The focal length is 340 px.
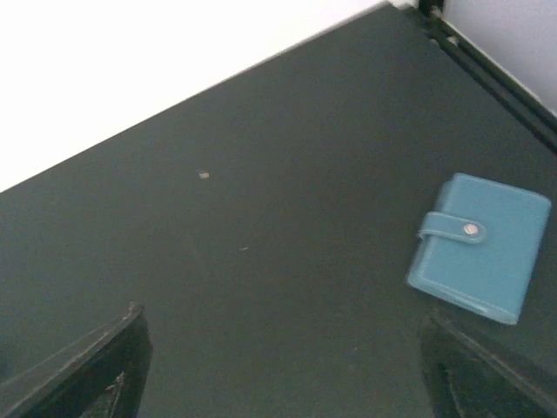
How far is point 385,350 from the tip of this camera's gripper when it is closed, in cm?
20.3

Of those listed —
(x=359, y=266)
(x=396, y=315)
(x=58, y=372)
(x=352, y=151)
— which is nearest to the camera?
(x=58, y=372)

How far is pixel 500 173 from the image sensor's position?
304 millimetres

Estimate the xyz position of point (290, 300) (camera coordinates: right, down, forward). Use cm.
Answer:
(1.4, 8.0, 30.3)

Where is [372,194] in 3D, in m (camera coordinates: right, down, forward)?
(0.094, -0.015, 0.328)

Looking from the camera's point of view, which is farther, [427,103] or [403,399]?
[427,103]

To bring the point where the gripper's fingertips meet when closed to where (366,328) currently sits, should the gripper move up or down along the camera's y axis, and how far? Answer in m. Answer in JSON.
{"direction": "down", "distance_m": 0.063}

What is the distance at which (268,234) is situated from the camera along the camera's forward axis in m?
0.34

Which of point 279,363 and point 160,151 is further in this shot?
point 160,151

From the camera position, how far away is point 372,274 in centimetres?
29.3

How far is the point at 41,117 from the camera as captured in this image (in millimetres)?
428

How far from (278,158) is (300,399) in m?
0.24

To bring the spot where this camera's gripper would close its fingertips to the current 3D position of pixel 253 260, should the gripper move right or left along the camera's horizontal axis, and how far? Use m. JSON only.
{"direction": "left", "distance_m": 0.023}

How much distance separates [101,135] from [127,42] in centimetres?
14.6

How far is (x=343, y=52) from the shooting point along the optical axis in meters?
0.43

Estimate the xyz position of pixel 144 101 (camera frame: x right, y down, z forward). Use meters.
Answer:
(-0.177, -0.147, 0.459)

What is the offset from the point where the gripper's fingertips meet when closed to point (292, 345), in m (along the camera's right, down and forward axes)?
(0.012, 0.080, 0.189)

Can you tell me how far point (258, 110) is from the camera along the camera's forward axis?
1.388ft

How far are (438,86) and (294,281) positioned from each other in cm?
26.1

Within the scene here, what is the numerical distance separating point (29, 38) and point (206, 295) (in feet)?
1.08

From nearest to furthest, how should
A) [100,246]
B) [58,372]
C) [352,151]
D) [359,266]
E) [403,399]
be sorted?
[58,372] → [403,399] → [359,266] → [352,151] → [100,246]

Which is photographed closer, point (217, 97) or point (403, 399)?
point (403, 399)

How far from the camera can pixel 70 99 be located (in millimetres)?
423

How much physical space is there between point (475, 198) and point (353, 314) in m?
0.14

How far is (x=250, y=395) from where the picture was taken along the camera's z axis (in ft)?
0.90

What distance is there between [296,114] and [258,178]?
0.09 meters

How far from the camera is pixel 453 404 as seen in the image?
0.08 metres
